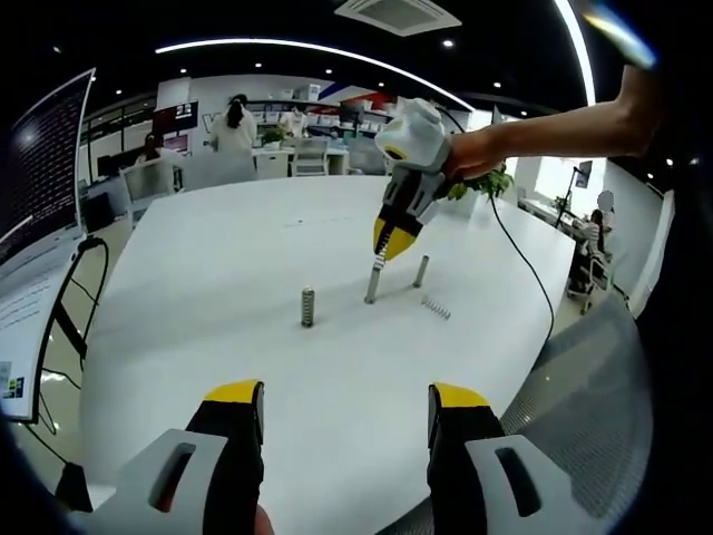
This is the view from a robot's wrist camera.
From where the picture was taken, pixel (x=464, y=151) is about 9 inches away.
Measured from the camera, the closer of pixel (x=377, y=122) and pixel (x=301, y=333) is pixel (x=301, y=333).
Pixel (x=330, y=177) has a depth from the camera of 46 inches.
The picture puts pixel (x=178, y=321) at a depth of 10 inches.
